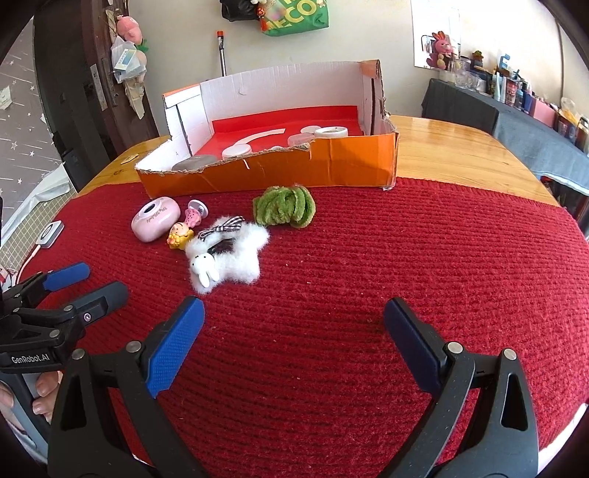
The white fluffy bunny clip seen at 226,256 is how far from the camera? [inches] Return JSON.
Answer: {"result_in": 5.5}
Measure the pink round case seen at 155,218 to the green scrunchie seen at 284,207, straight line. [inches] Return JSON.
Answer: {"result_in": 4.6}
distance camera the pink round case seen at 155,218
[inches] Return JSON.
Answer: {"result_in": 6.8}
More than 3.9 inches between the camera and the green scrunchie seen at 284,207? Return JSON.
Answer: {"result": true}
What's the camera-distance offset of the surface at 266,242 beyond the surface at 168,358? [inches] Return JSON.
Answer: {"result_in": 3.7}
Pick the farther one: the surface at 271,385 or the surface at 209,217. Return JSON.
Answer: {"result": "surface at 209,217"}
